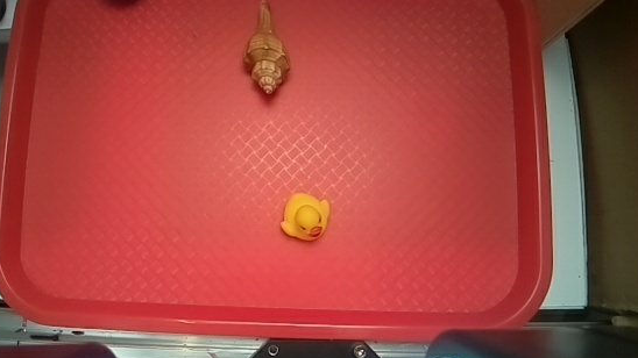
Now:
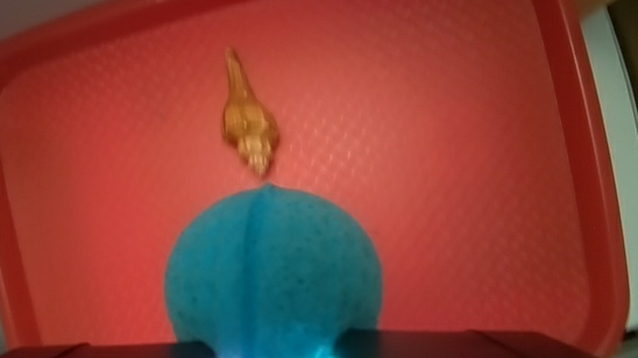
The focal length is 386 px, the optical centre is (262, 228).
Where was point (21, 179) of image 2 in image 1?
[53, 60]
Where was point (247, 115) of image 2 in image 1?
[269, 43]
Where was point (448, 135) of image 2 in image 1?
[423, 109]
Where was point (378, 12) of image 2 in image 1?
[387, 5]
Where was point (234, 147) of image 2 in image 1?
[249, 71]
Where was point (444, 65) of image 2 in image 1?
[429, 56]
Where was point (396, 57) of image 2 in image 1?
[394, 41]
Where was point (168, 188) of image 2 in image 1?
[182, 96]
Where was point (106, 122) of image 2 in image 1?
[145, 31]
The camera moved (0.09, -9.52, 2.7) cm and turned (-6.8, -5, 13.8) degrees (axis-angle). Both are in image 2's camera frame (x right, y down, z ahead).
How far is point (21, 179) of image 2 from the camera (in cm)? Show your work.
Same point in image 1: (53, 60)
Lens distortion: too large to triangulate
Depth by eye ≈ 27.3 cm
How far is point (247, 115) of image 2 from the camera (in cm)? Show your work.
Same point in image 1: (269, 43)
Lens distortion: small
Without the rotation = (269, 43) rotated by (6.8, 5, -13.8) degrees = (251, -17)
Disparity in y = -17 - 115 = -132 px
Pixels from centre = -17 - 228 = -245 px
Depth = (focal length * move down - pixels from centre * move ahead) / disparity = (386 * (-9.52) - (-245) * 2.7) / (-132) = (-3674.72 - (-661.5)) / (-132) = -3013.22 / (-132) = 22.8 cm
